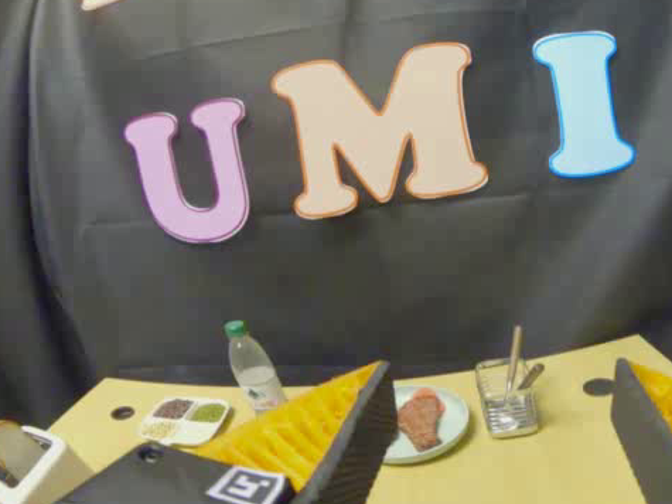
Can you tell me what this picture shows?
A gripper with black and yellow fingers is over a light yellow table holding a bottle, a divided dish, a plate of what looks like meat and a wire basket, with the large letters U, M and I on a dark cloth behind.
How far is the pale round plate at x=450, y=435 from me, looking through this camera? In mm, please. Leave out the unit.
618
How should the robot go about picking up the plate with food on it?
Grip the rim and keep it level.
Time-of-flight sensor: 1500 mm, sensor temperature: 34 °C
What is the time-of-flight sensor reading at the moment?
The time-of-flight sensor reads 1500 mm.
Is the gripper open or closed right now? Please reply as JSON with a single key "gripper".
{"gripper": "open"}
